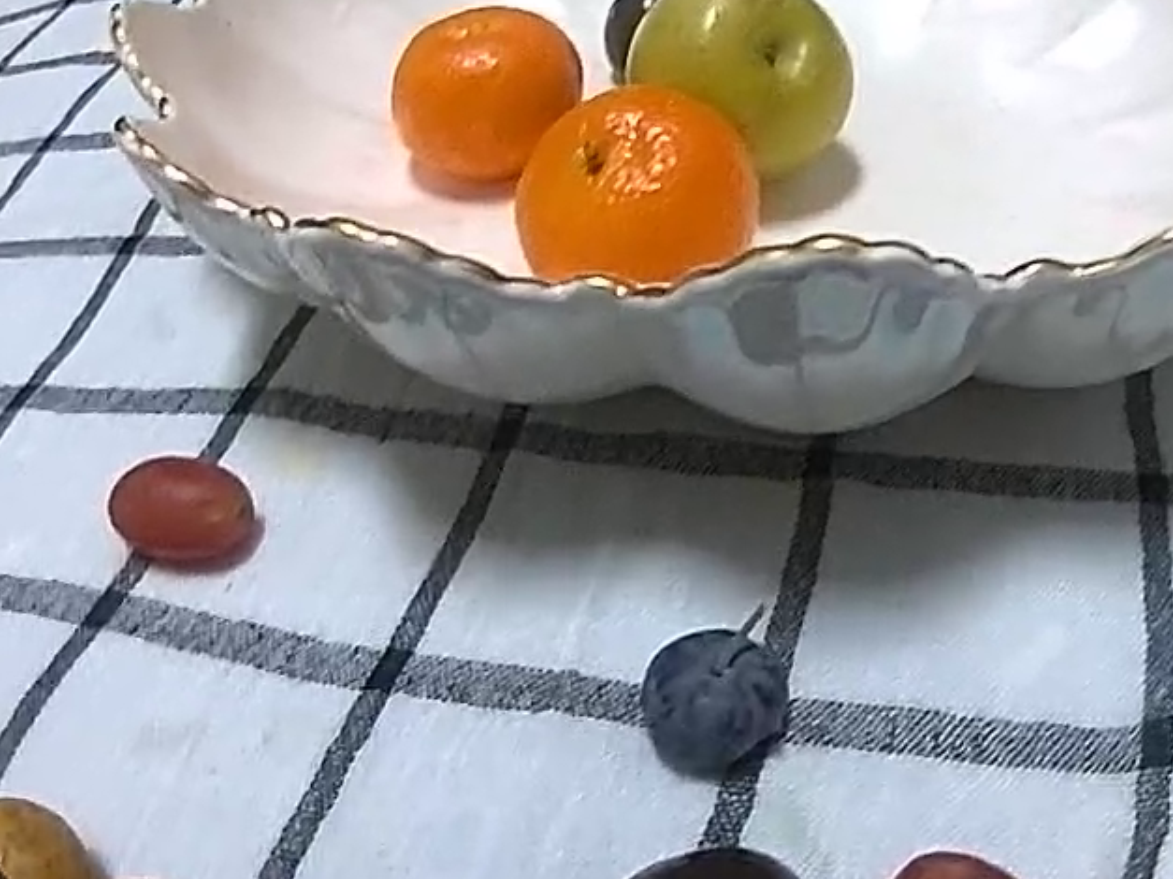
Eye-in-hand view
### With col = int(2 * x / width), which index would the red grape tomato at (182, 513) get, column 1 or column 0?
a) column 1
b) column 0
b) column 0

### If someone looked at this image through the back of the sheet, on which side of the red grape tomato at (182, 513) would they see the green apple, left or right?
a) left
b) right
a) left

